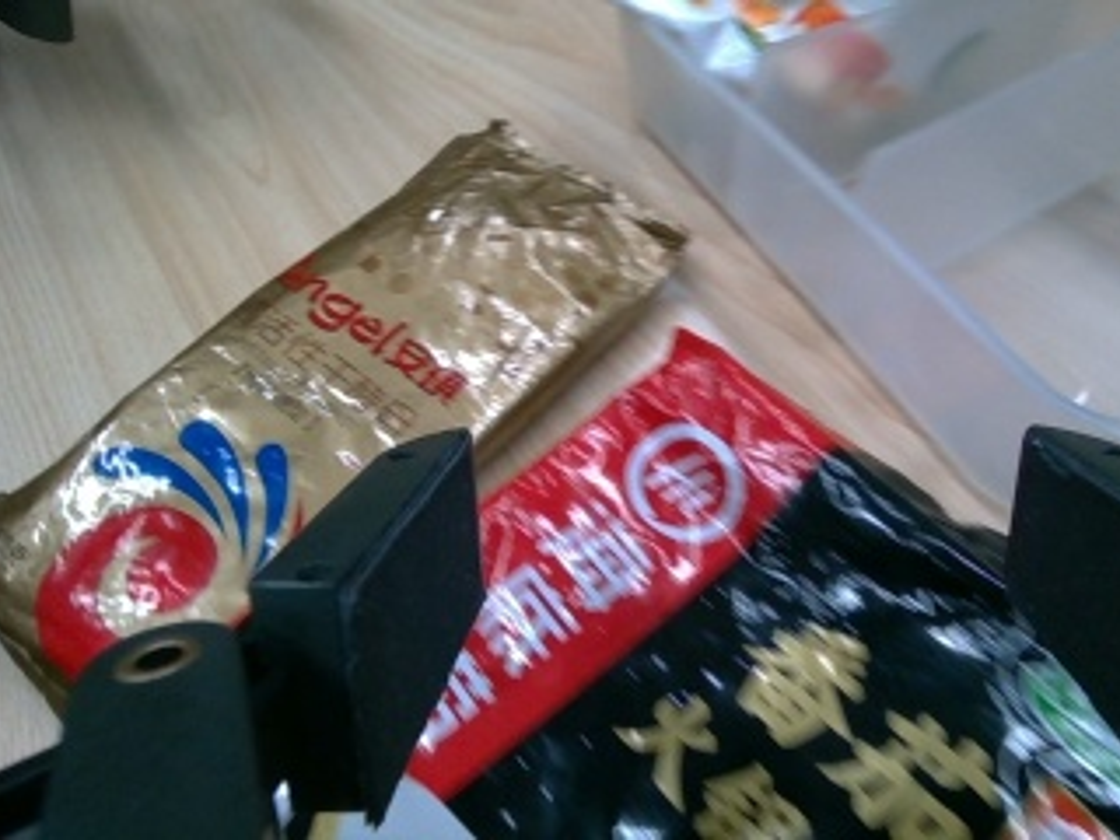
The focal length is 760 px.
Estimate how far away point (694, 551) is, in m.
0.163
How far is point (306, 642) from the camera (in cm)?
6.3
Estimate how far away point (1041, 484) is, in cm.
9.1
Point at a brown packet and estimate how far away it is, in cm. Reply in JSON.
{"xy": [428, 323], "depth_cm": 19.6}
